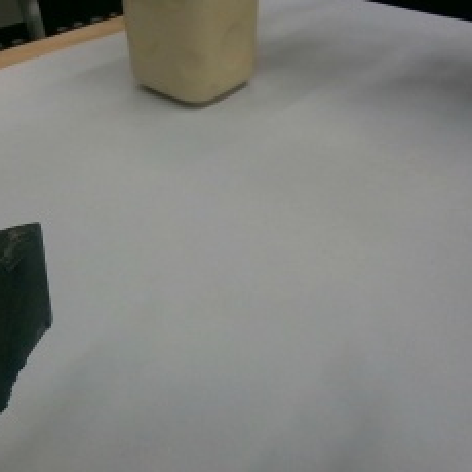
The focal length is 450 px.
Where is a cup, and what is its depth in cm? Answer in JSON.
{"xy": [195, 33], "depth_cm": 30.3}
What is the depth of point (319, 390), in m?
0.168
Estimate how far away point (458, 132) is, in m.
0.324
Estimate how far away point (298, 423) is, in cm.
15.8
